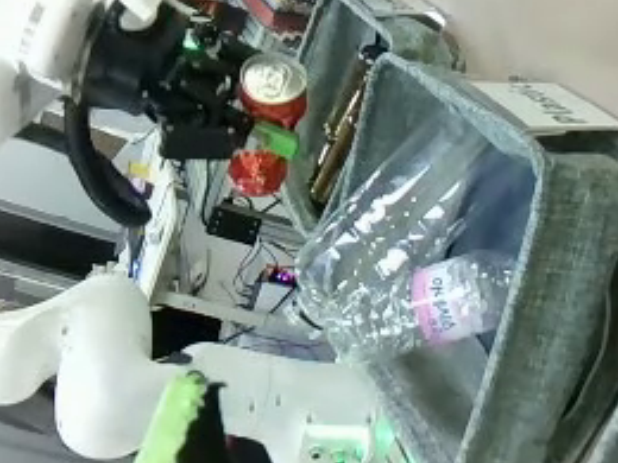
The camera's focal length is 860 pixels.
Point (512,447) appears at a camera distance of 0.47 m.
The depth of point (581,271) is 0.44 m.
Between point (581,271) and point (512,447), the distance is 0.11 m.
A straight line from point (559,333) to point (286,3) would be 1.85 m long.
Of point (286,3) and point (329,459), the one in front from the camera's view is point (329,459).
The camera sees point (559,333) at a depth of 0.45 m.
Looking through the camera, point (257,1) is about 2.40 m away.
Point (93,36) is at a depth of 0.62 m.
